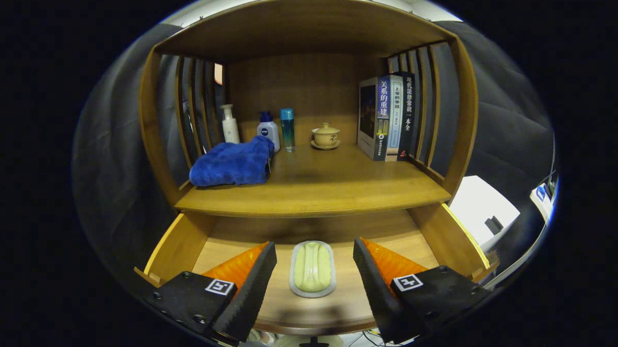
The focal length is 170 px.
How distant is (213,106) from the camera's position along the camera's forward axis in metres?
0.38

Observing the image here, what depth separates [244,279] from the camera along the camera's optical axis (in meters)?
0.08

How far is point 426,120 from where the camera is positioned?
0.29 metres

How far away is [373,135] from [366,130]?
0.06 m

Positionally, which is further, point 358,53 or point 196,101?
point 358,53

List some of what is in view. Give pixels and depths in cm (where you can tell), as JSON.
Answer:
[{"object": "blue towel", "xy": [232, 164], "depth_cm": 28.3}, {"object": "soap dish", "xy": [312, 268], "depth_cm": 21.9}, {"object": "open drawer", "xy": [176, 244]}]

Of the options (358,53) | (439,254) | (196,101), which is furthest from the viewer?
(358,53)

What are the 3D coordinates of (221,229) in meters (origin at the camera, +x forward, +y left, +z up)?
(0.342, 0.215, -0.157)

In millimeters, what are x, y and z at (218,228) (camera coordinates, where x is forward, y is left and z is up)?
(344, 226, -156)

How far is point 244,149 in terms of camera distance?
340mm

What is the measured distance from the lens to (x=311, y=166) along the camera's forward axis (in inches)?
14.94

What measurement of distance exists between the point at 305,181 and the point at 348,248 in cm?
17.6

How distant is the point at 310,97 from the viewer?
0.46 m

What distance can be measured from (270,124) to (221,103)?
191 mm

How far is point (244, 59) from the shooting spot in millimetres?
366

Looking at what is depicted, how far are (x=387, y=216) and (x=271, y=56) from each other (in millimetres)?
633

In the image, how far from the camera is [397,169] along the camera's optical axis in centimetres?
33.8

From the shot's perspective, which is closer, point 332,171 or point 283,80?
point 332,171
